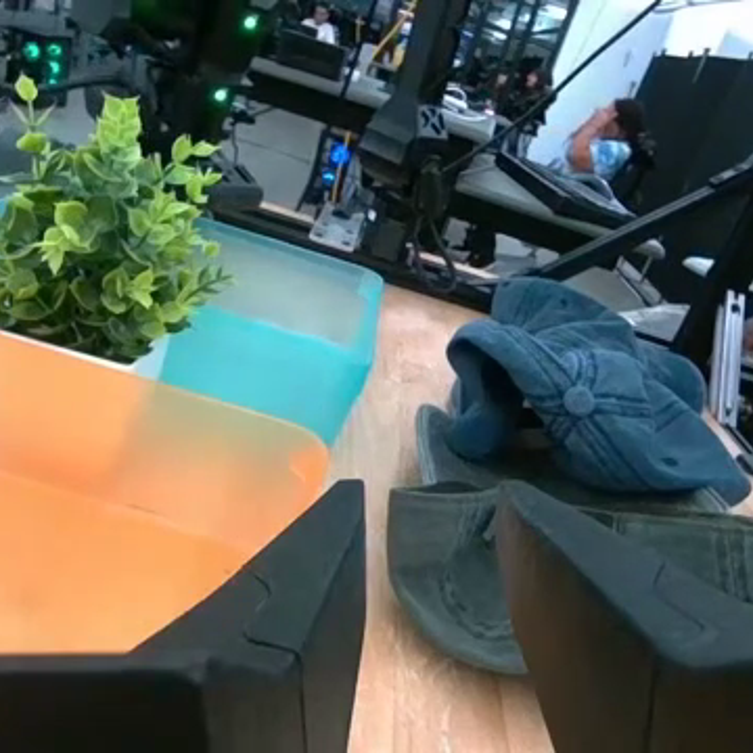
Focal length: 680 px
Along the line the hand is pointing, how far ahead of the fingertips does the teal bin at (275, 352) lie? No need to be exact. Write numbers in words.
Twenty-four centimetres.

aim check on the teal bin, tolerance 4 centimetres
No.

